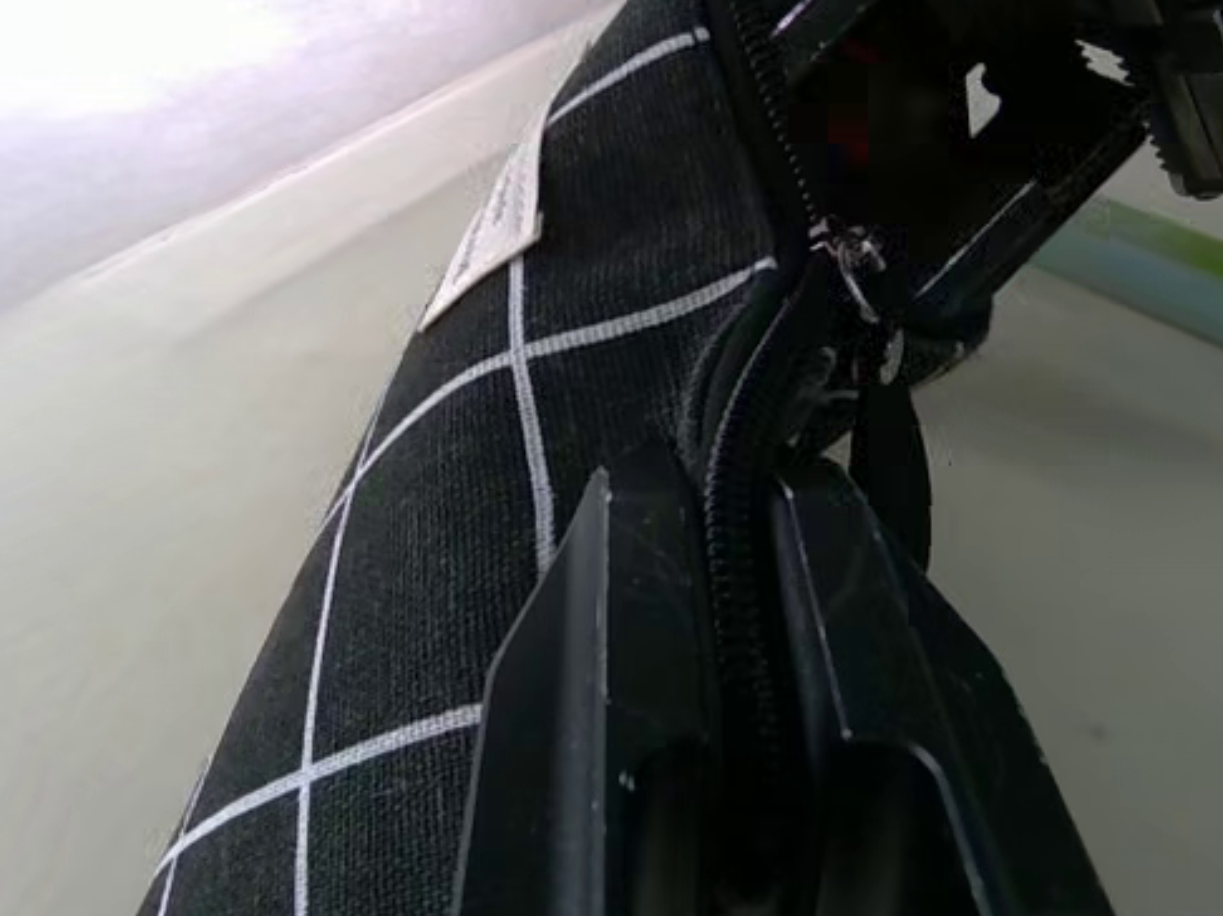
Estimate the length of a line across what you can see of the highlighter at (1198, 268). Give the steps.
Real size ≈ 2.4 cm
Edge pixels: (1175, 328), (1212, 234)
Apparent size = √((1212 - 1175)² + (328 - 234)²) = 101 px
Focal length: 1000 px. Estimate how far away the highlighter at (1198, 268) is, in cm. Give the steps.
Distance = focal length × real size / apparent size = 1000 × 2.4 / 101 = 23.8 cm
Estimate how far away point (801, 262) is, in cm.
10.7
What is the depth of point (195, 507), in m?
0.21
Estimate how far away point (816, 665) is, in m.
0.07
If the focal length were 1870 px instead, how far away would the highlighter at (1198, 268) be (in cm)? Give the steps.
Distance = focal length × real size / apparent size = 1870 × 2.4 / 101 = 44.4 cm
